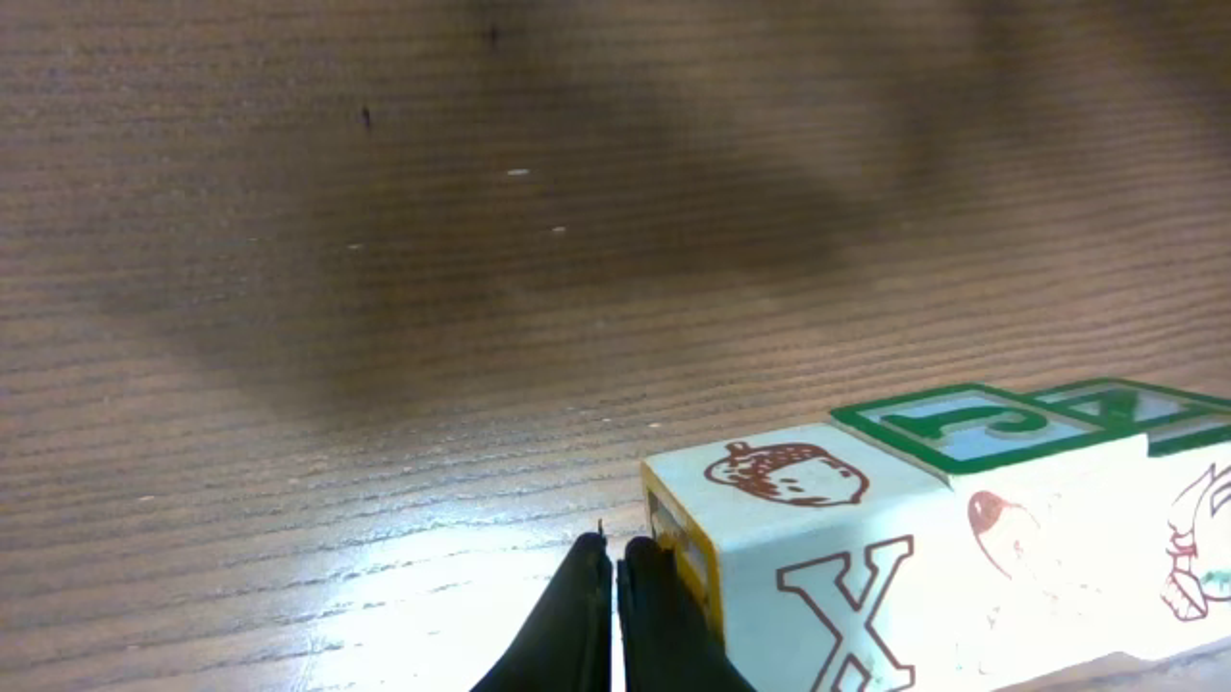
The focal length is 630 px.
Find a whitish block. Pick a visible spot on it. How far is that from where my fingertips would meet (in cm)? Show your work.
Where the fingertips would meet: at (614, 568), depth ≈ 9.5 cm
Whitish block: at (814, 531), depth ≈ 7.8 cm
Ahead = object depth - fingertip depth = 7.8 - 9.5 = -1.7 cm
Right of the fingertips ≈ 2.5 cm
Down from the fingertips ≈ -1.1 cm
Straight-line distance = sqrt(ahead^2 + right^2 + down^2) = sqrt((-1.7)^2 + 2.5^2 + (-1.1)^2) = 3.2 cm
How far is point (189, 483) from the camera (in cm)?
14.4
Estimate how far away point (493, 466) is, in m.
0.160
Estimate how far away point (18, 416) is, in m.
0.135
